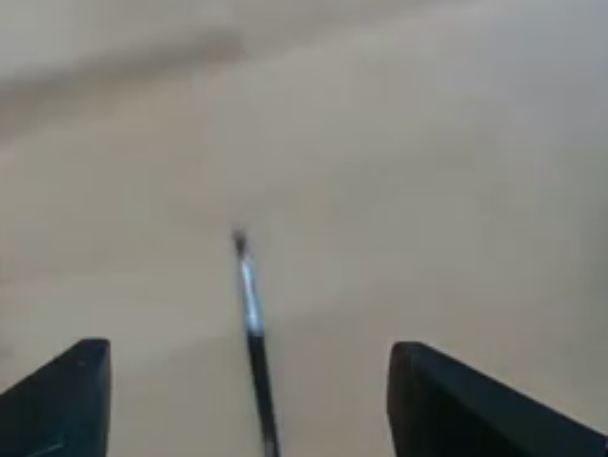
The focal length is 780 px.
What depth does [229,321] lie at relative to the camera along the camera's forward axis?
29.1cm

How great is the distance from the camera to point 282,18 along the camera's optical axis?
0.270 m

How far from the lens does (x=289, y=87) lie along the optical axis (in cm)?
27.6

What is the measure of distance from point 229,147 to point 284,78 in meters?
0.031

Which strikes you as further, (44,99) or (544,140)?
(544,140)

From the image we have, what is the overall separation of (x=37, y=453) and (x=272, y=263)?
0.729ft

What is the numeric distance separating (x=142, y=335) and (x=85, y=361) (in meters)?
0.197

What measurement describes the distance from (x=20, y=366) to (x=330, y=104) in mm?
148

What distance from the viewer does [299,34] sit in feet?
0.893

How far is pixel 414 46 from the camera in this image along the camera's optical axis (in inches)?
11.14

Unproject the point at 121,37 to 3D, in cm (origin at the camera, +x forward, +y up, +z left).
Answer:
(25.8, 6.5, 6.2)

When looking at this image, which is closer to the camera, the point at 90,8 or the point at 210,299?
the point at 90,8

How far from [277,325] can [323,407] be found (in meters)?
0.039

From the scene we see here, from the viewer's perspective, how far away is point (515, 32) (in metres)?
0.290

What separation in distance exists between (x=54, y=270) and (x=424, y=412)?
0.673 feet

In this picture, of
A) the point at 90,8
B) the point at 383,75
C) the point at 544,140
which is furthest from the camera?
the point at 544,140

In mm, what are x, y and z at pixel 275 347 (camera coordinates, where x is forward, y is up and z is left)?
(298, -45, 12)

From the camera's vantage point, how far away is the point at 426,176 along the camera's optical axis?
0.969 ft

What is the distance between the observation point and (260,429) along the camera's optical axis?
1.000 feet

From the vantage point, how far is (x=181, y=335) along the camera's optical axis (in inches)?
11.35

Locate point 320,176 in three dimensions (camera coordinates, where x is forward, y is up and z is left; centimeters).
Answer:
(28.6, 1.9, -0.5)

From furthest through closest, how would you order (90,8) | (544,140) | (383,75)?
1. (544,140)
2. (383,75)
3. (90,8)
